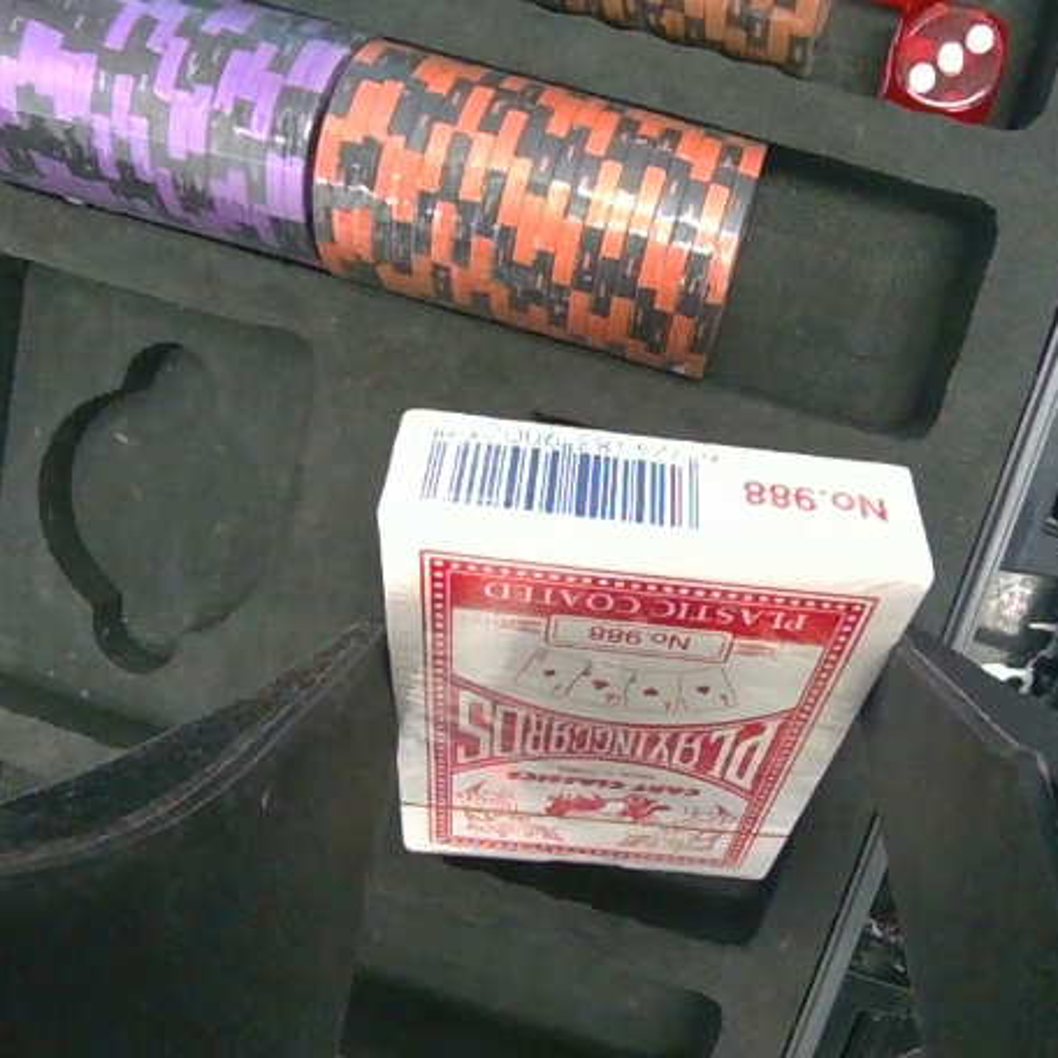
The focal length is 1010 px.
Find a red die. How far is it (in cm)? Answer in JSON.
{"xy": [952, 42], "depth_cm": 16.1}
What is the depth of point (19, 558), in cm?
20.9
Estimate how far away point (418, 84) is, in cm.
15.4
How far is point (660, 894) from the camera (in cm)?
20.1
